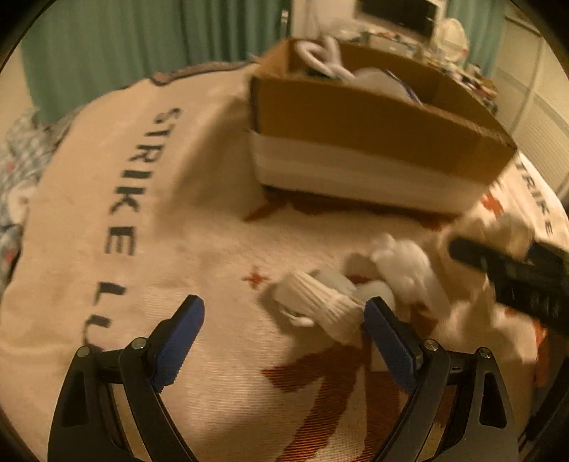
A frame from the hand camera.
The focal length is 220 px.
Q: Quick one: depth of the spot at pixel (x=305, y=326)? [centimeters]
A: 13.0 centimeters
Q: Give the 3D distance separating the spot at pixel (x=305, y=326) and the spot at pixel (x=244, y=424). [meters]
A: 0.078 meters
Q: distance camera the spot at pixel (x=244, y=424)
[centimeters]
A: 9.9 centimeters
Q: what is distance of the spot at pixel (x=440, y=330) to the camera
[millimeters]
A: 125 millimeters
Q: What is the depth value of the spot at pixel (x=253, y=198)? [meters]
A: 0.185 meters
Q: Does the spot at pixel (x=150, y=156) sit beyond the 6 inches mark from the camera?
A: yes
